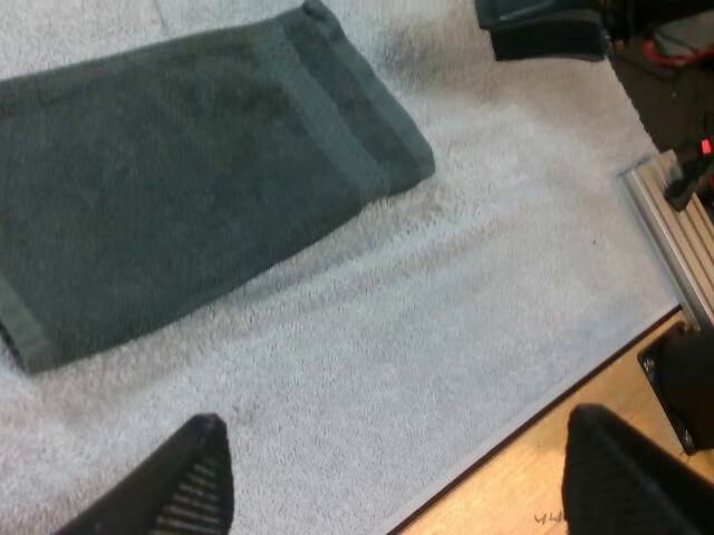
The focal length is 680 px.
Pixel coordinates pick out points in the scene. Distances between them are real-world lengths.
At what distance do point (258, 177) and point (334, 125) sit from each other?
0.07 metres

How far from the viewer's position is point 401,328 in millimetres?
428

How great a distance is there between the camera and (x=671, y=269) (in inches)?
23.13

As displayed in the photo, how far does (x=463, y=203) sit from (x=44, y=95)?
0.28m

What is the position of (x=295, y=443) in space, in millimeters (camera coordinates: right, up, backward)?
(-42, -89, -368)

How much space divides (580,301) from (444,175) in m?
0.15

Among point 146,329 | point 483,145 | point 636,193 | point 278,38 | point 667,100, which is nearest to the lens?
point 146,329

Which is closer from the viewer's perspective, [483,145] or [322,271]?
[322,271]

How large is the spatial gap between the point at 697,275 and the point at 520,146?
7.66 inches

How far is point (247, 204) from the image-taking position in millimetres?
396

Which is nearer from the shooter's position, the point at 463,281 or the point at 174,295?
the point at 174,295

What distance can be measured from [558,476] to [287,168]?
0.882 feet

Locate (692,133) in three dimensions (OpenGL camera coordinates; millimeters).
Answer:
(515, 235, -1101)

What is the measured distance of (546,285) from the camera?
50.9 centimetres

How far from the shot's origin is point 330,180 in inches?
17.04

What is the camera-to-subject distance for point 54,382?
0.32 meters

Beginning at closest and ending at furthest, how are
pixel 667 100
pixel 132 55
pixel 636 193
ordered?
pixel 132 55, pixel 636 193, pixel 667 100

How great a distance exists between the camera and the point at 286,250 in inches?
15.74

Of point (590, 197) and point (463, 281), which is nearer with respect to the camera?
point (463, 281)

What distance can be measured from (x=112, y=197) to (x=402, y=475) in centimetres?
22.3

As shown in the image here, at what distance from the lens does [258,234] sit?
393 mm

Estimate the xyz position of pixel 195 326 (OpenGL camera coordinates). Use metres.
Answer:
(-0.093, -0.025, -0.360)

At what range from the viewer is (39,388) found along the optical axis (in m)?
0.31
